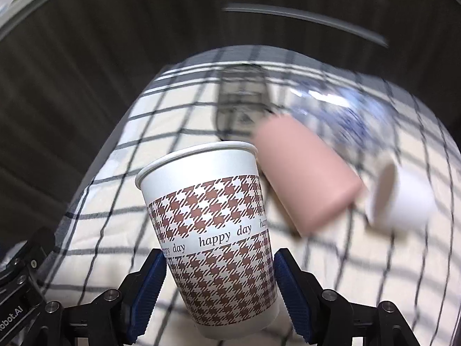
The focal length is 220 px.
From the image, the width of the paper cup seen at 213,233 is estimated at 52 millimeters.
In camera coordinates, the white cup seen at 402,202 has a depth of 138 millimeters.
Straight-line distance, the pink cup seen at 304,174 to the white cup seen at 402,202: 98 millimeters.
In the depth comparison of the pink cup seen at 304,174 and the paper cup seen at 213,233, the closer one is the paper cup.
